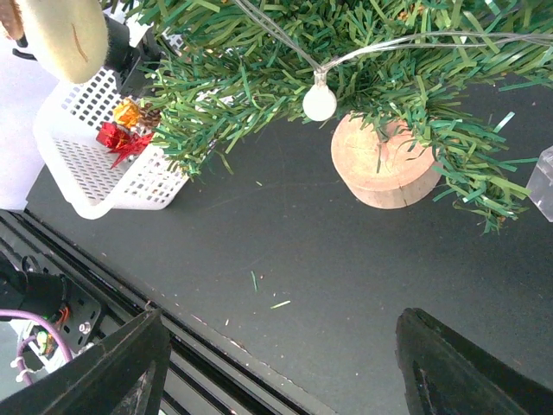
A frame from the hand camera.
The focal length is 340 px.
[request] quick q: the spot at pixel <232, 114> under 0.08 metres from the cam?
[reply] no
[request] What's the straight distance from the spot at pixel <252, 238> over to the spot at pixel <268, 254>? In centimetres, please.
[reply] 2.9 centimetres
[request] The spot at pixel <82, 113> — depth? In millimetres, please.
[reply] 512 millimetres
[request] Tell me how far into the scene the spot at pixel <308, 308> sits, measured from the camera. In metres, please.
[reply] 0.329 metres
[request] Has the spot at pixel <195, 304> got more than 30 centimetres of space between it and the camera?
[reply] yes
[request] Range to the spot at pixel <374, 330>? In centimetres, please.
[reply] 29.6 centimetres
